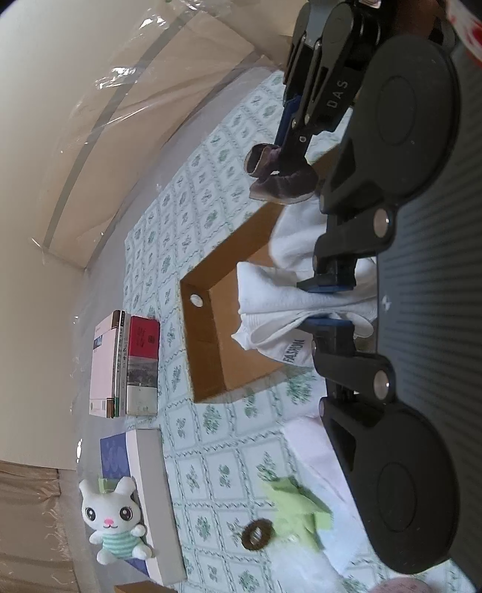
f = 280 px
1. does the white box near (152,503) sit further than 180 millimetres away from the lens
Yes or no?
Yes
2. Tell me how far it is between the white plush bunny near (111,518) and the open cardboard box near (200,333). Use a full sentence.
Taking depth into account, the white plush bunny near (111,518) and the open cardboard box near (200,333) are 398 millimetres apart.
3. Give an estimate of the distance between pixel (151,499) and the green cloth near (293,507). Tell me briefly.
Pixel (151,499) and the green cloth near (293,507) are 316 millimetres apart.
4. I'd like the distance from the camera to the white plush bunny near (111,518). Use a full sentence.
The distance from the camera to the white plush bunny near (111,518) comes out to 358 millimetres.
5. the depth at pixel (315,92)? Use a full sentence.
From where the picture was taken, pixel (315,92) is about 120 millimetres away.
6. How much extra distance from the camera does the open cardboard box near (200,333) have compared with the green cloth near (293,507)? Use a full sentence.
The camera's distance to the open cardboard box near (200,333) is greater than its distance to the green cloth near (293,507) by 193 millimetres.
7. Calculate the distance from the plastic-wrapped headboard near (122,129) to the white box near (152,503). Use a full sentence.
The straight-line distance between the plastic-wrapped headboard near (122,129) and the white box near (152,503) is 1314 millimetres.
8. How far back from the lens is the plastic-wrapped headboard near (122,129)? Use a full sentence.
The z-distance from the camera to the plastic-wrapped headboard near (122,129) is 965 millimetres.
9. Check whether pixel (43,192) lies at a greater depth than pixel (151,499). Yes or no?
Yes
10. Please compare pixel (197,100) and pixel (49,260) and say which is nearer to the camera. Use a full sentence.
Of pixel (49,260) and pixel (197,100), the one nearer the lens is pixel (197,100).
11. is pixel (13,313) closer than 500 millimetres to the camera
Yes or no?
No
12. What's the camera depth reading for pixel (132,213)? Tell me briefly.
Measured from the camera, pixel (132,213) is 1082 millimetres away.
